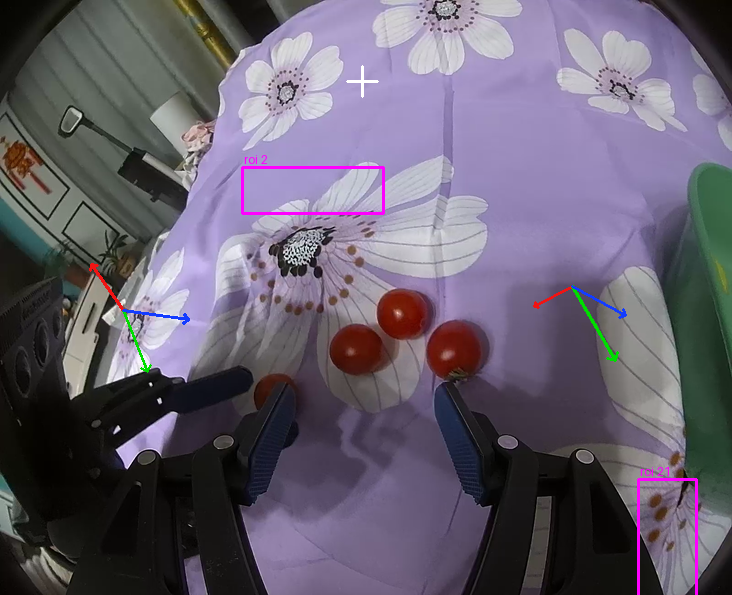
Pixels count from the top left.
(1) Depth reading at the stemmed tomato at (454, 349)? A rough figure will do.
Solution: Somewhere near 125 millimetres.
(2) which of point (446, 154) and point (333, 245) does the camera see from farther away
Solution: It would be point (446, 154).
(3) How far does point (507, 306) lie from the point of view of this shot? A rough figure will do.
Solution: It's roughly 132 millimetres from the lens.
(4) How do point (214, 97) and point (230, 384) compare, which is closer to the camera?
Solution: point (230, 384)
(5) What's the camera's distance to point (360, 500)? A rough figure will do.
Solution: 124 millimetres from the camera.
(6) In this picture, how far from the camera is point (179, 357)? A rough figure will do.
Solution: Close to 235 millimetres.
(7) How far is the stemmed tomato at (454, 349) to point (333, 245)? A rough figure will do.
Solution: roughly 100 millimetres
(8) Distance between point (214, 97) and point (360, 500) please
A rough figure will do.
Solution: I'd say 1320 millimetres.
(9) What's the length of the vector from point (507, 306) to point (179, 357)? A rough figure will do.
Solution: About 282 millimetres apart.
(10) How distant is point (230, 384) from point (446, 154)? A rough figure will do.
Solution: Around 249 millimetres.
